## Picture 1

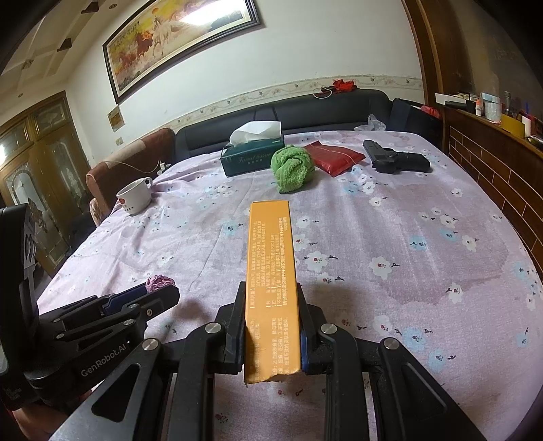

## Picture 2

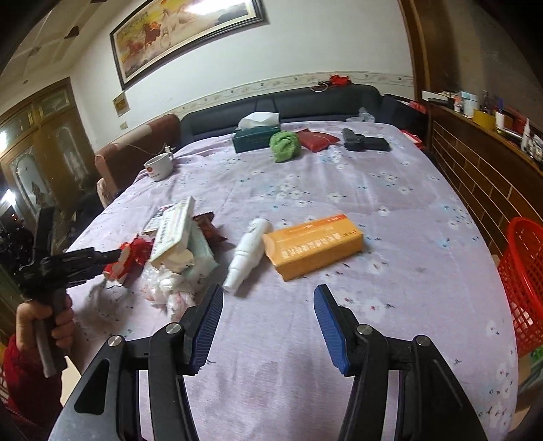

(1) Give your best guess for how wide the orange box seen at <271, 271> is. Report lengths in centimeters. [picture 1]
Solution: about 2.4 centimetres
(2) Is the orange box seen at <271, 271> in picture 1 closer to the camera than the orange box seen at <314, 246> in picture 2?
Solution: yes
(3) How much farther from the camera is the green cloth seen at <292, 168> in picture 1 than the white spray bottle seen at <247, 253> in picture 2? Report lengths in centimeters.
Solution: 8.2 centimetres
